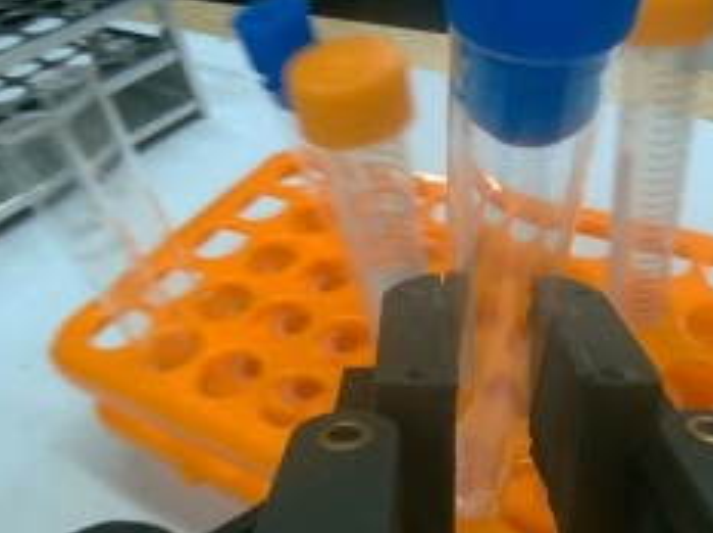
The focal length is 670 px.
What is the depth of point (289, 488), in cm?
6.5
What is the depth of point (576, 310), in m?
0.093
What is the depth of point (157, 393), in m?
0.178
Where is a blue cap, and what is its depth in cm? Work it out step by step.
Position in the image: (270, 26)
Endpoints: (253, 60), (311, 34)
Apparent size = sqrt((311 - 253)^2 + (60 - 34)^2) = 64 px
Physical size ≈ 1.3 cm
Depth = focal length * physical size / apparent size = 670 * 1.3 / 64 = 13.6 cm
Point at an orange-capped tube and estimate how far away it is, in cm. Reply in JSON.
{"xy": [347, 75], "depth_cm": 11.0}
